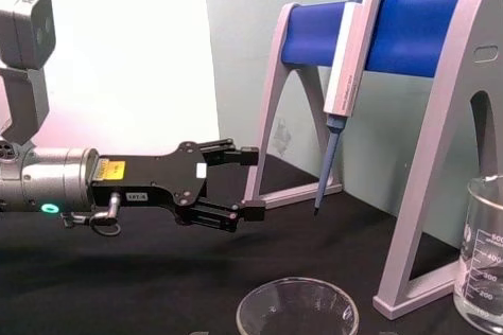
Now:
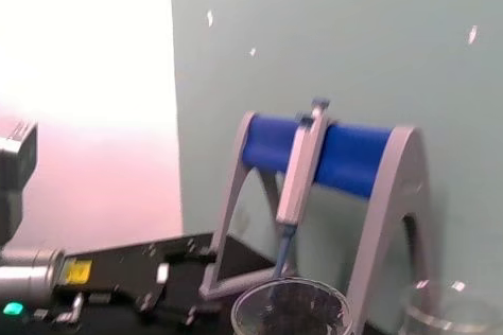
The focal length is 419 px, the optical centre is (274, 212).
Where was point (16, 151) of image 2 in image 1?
[28, 13]
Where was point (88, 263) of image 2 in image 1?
[122, 161]
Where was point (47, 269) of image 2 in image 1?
[79, 166]
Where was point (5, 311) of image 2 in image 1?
[42, 209]
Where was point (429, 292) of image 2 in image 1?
[499, 186]
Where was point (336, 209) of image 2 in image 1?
[388, 110]
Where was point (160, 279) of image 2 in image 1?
[199, 175]
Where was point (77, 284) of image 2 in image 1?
[112, 180]
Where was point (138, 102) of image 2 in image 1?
[168, 18]
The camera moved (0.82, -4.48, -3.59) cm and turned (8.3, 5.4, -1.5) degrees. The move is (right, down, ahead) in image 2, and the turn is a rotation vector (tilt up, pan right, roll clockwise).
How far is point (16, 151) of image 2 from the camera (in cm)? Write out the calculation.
Same point in image 1: (28, 13)
Lens distortion: small
Corrected for the turn = (28, 13) rotated by (-8.3, -5.4, 1.5) degrees = (-7, 67)
Disparity in y = 67 - 151 = -84 px
Pixels from centre = 67 - 212 = -145 px
Depth = (focal length * move down - pixels from centre * move ahead) / disparity = (419 * (-4.48) - (-145) * (-3.59)) / (-84) = (-1877.12 - 520.55) / (-84) = -2397.67 / (-84) = 28.5 cm
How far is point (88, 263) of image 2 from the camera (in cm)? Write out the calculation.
Same point in image 1: (122, 161)
Lens distortion: small
Corrected for the turn = (122, 161) rotated by (-8.3, -5.4, 1.5) degrees = (78, 217)
Disparity in y = 217 - 263 = -46 px
Pixels from centre = 217 - 212 = 5 px
Depth = (focal length * move down - pixels from centre * move ahead) / disparity = (419 * (-4.48) - 5 * (-3.59)) / (-46) = (-1877.12 - (-17.95)) / (-46) = -1859.17 / (-46) = 40.4 cm
